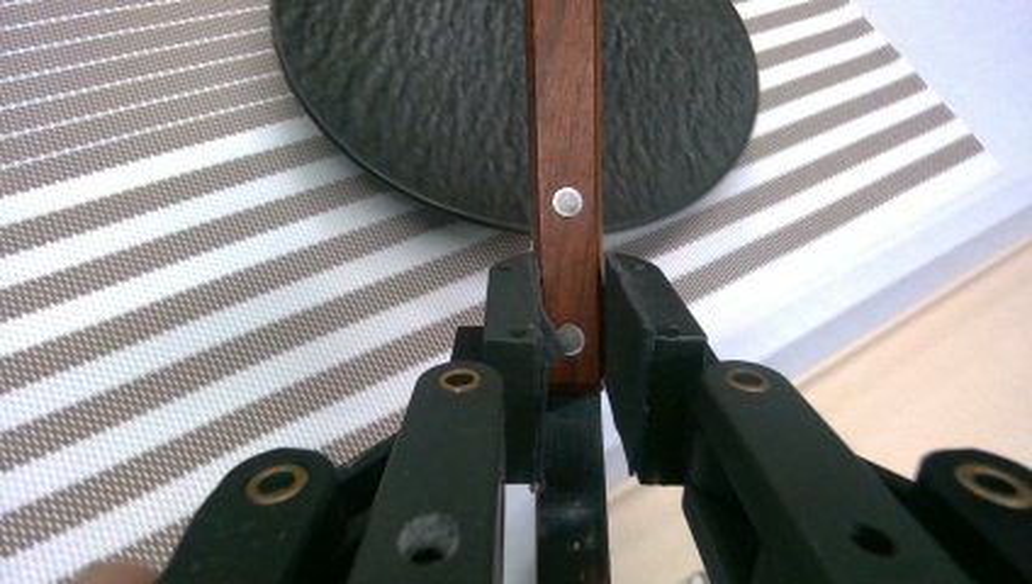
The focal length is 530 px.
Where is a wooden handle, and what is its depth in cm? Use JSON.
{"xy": [563, 64], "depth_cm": 9.8}
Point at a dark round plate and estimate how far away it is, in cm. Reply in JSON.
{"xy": [402, 66], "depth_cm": 21.7}
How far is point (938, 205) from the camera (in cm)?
26.1
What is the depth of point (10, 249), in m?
0.170
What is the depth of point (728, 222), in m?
0.231
